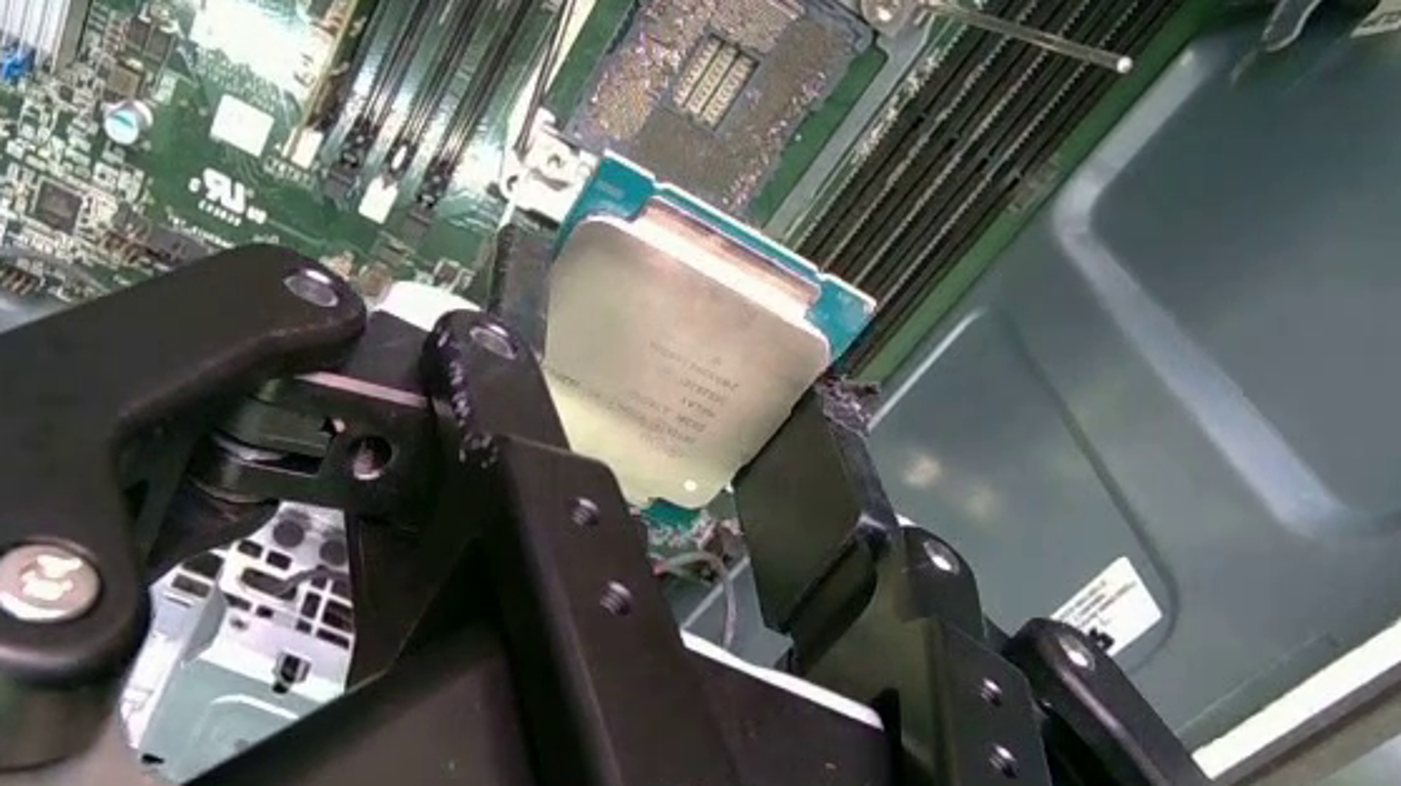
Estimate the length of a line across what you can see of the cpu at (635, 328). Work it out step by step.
Actual size ≈ 4.2 cm
Edge pixels: (548, 278), (784, 416)
Size in pixels = √((784 - 548)² + (416 - 278)²) = 273 px
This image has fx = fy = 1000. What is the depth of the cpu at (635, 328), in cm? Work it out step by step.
Depth = focal length × actual size / size in pixels = 1000 × 4.2 / 273 = 15.4 cm
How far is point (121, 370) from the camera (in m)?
0.079
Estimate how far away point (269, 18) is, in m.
0.232
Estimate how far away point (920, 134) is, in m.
0.240
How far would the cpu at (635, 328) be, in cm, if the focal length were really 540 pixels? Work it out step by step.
Depth = focal length × actual size / size in pixels = 540 × 4.2 / 273 = 8.3 cm
